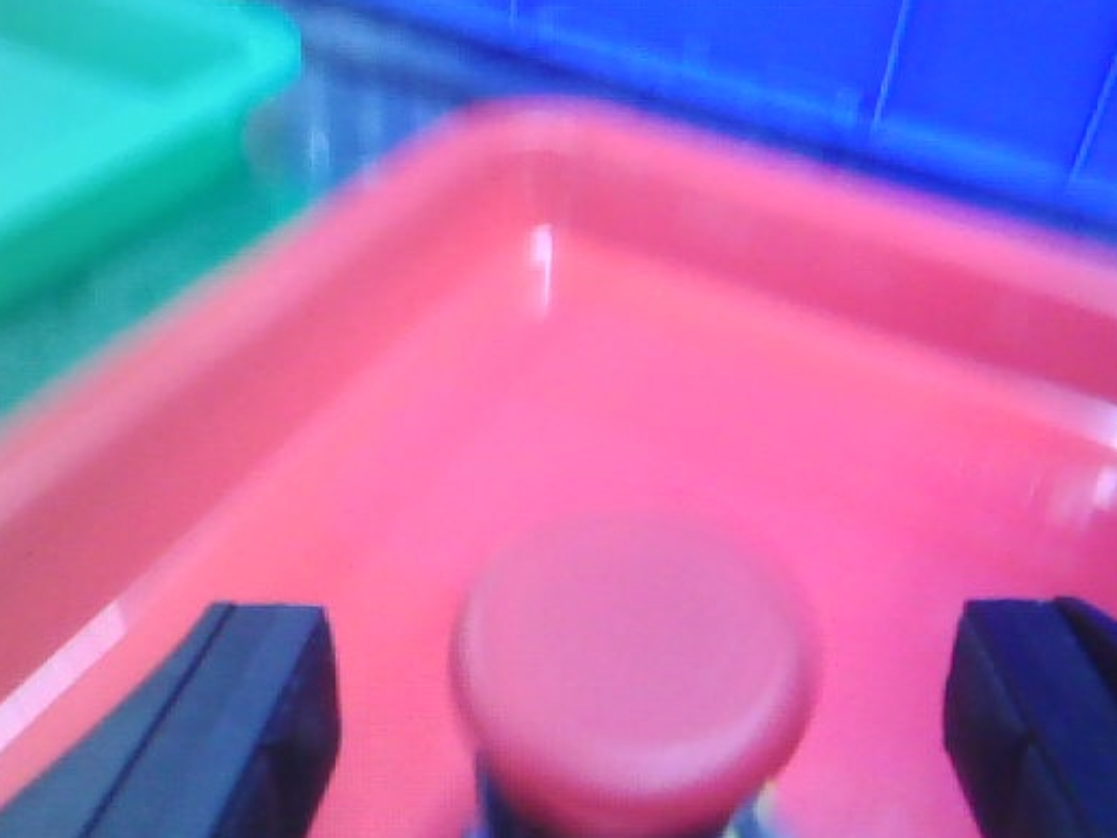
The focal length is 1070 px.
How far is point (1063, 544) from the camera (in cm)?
24.1
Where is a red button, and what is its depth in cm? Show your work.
Pixel: (635, 663)
Edges: (471, 725), (806, 629)
Size in pixels = √((806 - 471)² + (725 - 629)²) = 348 px
True size ≈ 3.9 cm
Depth = focal length · true size / size in pixels = 1070 · 3.9 / 348 = 12.0 cm
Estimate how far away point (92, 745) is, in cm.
8.4
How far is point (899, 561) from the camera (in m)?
0.23
